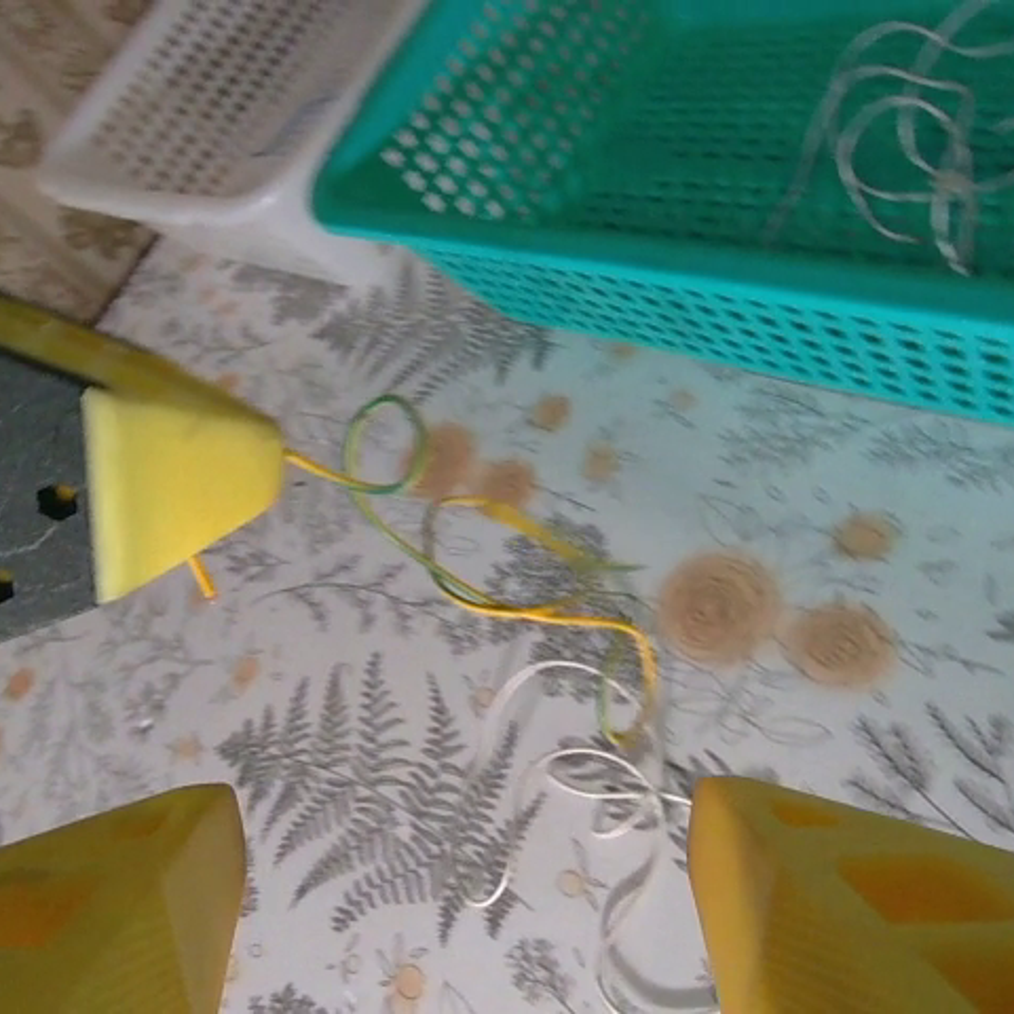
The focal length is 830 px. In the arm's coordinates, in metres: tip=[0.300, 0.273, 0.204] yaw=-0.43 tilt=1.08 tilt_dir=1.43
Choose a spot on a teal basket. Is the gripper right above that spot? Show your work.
Teal basket: at (588, 159)
Spot straight below the gripper: (778, 940)
Error right in the picture ~ -0.014 m
Error up in the picture ~ 0.345 m
Picture right, in the arm's axes = (cos(yaw), sin(yaw)) = (cos(-0.43), sin(-0.43)) = (0.909, -0.417)
Picture up, in the arm's axes = (-sin(yaw), cos(yaw)) = (0.417, 0.909)
Move = error right * picture right + error up * picture up = -0.014 * (0.909, -0.417) + 0.345 * (0.417, 0.909) = (0.131, 0.319) m
Target = tip + move = (0.300, 0.273) + (0.131, 0.319) = (0.431, 0.592) m
Distance to move = sqrt(0.131**2 + 0.319**2) = 0.345 m
Lined up (within 0.02 m)? 0.345 >= 0.02, so no
